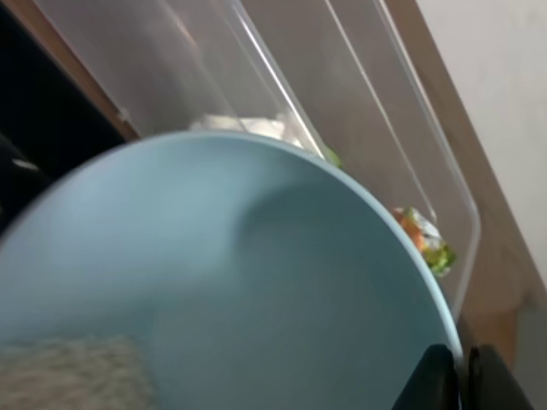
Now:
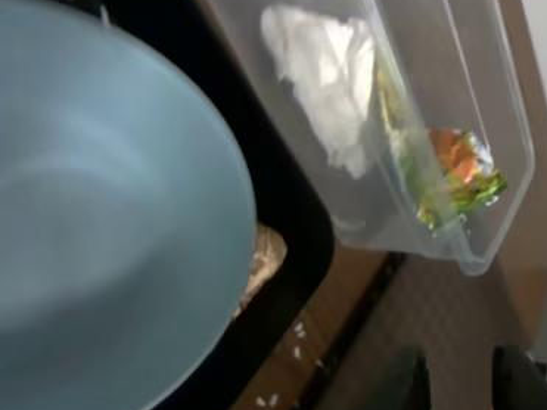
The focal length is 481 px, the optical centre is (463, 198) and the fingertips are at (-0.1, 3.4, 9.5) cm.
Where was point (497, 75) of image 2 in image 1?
[429, 142]
